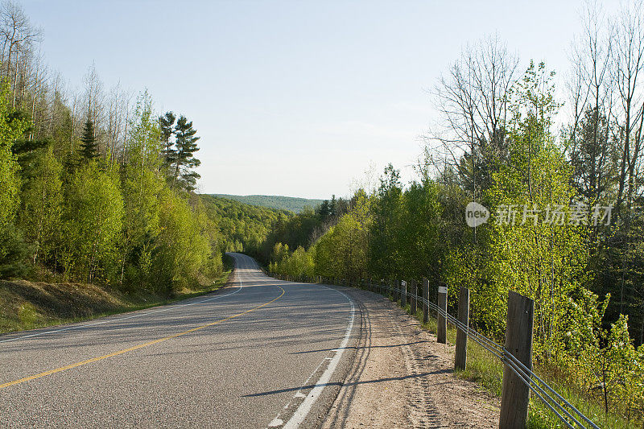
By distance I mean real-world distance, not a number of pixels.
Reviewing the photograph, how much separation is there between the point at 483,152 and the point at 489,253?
7579mm

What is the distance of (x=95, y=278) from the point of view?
2244 centimetres

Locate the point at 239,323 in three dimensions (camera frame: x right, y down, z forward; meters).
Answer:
(-2.26, 3.00, 11.26)

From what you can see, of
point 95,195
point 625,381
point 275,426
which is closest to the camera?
point 275,426

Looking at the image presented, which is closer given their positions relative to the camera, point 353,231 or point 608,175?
point 608,175

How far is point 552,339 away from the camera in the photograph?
34.3 feet

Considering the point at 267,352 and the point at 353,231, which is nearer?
the point at 267,352

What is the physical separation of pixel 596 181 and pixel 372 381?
22.5 m

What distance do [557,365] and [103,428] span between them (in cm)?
1035

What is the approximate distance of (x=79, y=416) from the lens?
394cm

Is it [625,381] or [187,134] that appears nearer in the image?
[625,381]

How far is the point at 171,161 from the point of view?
4962 cm

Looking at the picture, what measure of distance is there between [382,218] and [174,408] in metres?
31.2

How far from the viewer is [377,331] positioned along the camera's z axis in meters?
10.9

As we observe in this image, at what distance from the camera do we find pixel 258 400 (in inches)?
186

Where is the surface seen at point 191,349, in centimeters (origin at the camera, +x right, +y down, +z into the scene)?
(-238, 246, 747)

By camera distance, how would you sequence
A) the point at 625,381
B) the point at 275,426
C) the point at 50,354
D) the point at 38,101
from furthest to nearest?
the point at 38,101, the point at 625,381, the point at 50,354, the point at 275,426

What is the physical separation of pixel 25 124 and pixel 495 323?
19.2 metres

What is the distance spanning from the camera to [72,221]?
2050 centimetres

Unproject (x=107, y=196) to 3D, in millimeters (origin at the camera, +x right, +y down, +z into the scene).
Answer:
(-10862, -897, 20812)

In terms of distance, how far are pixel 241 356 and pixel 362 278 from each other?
37169 mm

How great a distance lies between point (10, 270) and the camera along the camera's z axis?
652 inches

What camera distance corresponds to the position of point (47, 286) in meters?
17.6
